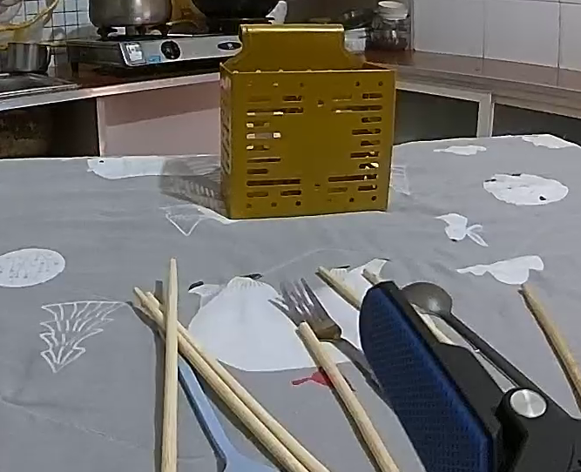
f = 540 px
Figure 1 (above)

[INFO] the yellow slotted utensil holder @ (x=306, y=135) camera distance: 46.4 centimeters.
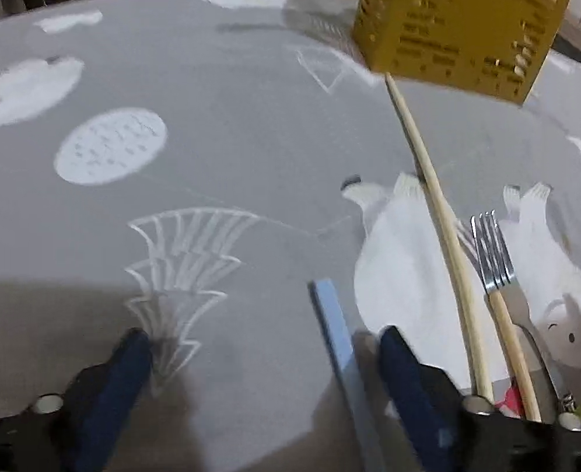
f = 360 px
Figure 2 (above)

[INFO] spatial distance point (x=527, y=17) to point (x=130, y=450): 34.6 centimeters.
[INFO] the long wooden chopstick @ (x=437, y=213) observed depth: 16.8 centimeters.
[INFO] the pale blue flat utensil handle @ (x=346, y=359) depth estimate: 12.0 centimeters.
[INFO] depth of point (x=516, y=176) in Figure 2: 19.5 centimeters.
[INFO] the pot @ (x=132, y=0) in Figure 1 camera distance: 133.6 centimeters.
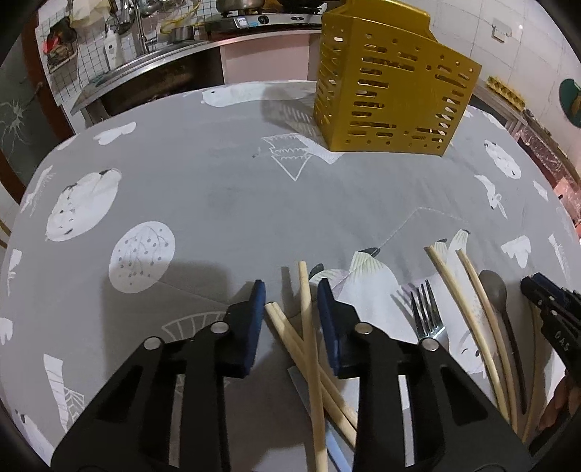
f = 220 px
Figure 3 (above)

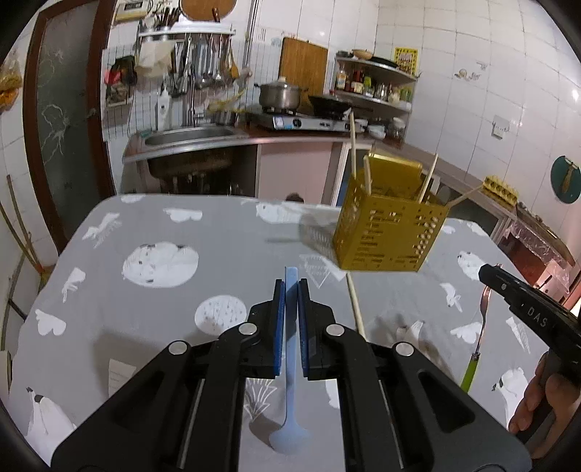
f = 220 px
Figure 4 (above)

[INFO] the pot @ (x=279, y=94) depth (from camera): 109.3 centimeters.
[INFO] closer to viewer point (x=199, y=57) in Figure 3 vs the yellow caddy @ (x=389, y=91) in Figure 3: The yellow caddy @ (x=389, y=91) in Figure 3.
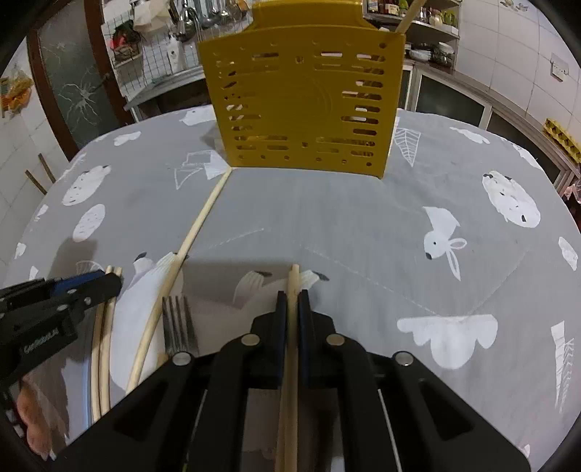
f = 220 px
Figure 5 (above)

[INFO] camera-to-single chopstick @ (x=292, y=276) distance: 13.2 centimeters.
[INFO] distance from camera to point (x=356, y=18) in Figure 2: 26.9 centimeters.
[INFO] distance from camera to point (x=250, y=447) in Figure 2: 10.0 centimeters.
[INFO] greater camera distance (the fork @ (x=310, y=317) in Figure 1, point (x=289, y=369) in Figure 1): The fork @ (x=310, y=317) in Figure 1.
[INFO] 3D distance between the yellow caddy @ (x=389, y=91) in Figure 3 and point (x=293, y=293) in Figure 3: 17.6 centimeters.
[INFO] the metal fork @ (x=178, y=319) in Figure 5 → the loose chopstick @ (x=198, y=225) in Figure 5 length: 7.4 centimeters.
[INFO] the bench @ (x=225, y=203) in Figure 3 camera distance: 16.2 centimeters.
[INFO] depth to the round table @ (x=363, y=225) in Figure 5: 15.4 centimeters.
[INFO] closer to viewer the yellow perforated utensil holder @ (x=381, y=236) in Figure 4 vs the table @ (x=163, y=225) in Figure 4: The yellow perforated utensil holder.
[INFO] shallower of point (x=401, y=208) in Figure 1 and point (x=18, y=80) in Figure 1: Point (x=401, y=208) in Figure 1.
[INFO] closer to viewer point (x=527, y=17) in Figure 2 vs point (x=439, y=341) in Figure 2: Point (x=439, y=341) in Figure 2.
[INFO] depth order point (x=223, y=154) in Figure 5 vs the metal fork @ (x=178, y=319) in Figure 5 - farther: Point (x=223, y=154) in Figure 5.
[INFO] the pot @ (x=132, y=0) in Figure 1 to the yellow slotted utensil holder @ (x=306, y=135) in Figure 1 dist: 112.5 centimeters.
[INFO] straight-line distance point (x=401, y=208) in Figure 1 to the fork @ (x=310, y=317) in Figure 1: 21.3 centimeters.
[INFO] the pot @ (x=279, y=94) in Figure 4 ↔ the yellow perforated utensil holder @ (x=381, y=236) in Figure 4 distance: 112.3 centimeters.
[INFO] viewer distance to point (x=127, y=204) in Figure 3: 15.9 centimeters.
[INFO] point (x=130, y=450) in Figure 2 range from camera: 9.2 centimeters.
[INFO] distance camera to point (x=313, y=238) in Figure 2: 15.0 centimeters.
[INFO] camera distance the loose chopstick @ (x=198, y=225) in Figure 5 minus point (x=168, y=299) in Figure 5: 3.5 centimeters.
